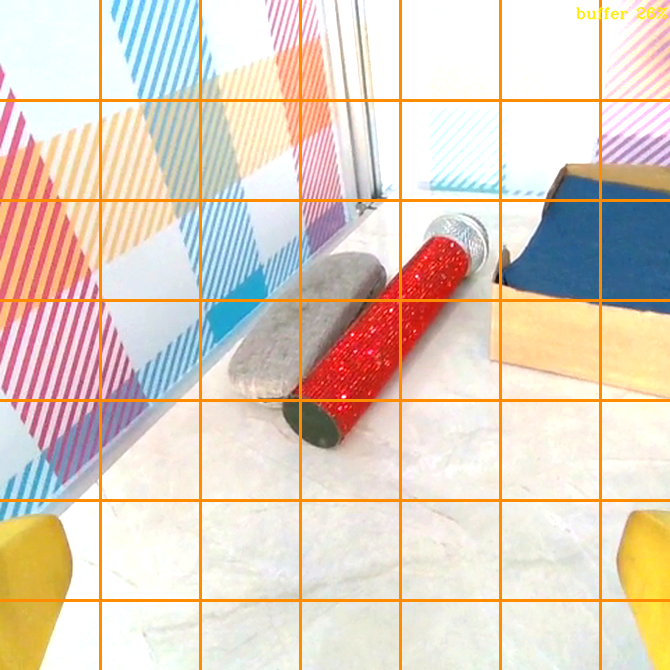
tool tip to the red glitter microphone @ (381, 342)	9.4 inches.
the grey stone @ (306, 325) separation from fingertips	10.3 inches.
